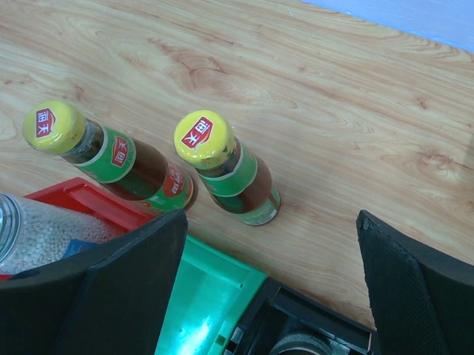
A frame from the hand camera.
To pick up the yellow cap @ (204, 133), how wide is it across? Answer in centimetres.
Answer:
3.3 cm
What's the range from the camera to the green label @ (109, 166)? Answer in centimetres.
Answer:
22.9 cm
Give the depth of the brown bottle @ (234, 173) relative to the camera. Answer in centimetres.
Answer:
20.5 cm
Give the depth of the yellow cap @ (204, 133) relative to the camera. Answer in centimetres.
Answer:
17.5 cm
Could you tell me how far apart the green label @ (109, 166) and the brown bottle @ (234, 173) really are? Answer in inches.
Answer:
3.8 in
